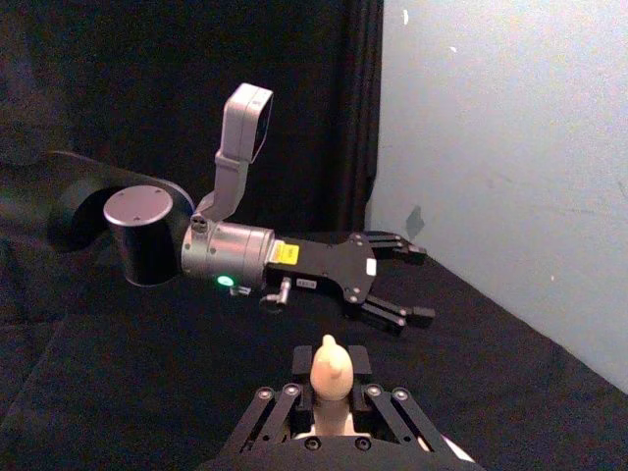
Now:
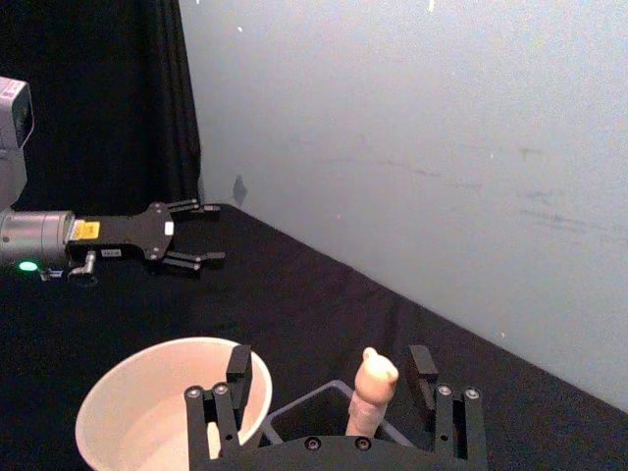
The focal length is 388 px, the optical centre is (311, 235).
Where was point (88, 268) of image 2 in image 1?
[283, 297]
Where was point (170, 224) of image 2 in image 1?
[372, 261]
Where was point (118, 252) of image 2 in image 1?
[313, 284]
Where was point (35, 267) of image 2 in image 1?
[231, 283]
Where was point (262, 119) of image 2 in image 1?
[462, 149]
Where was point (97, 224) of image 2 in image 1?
[296, 248]
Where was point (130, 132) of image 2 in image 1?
[311, 150]
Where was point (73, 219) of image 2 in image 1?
[273, 238]
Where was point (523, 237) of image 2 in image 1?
out of view
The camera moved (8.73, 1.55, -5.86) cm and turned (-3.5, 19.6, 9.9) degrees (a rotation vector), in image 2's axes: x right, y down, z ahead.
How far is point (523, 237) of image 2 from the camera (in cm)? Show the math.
Same point in image 1: out of view, so can't triangulate
Estimated depth ≈ 39.7 cm
